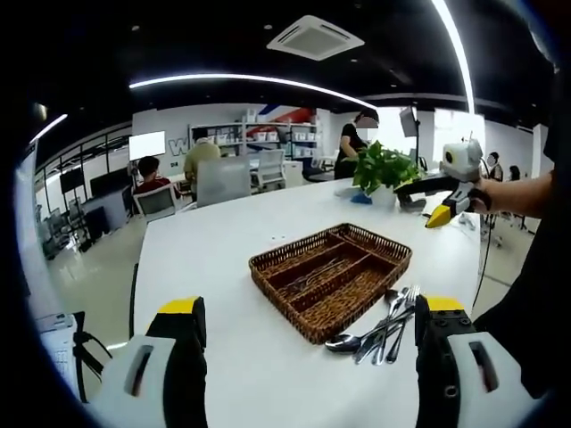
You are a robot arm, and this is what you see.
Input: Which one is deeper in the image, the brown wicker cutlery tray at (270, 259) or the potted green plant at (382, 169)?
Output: potted green plant
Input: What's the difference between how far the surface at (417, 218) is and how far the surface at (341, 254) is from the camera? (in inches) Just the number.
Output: 10.7
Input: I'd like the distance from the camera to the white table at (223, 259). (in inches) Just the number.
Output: 19.7
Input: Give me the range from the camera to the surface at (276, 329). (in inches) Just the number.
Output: 11.5
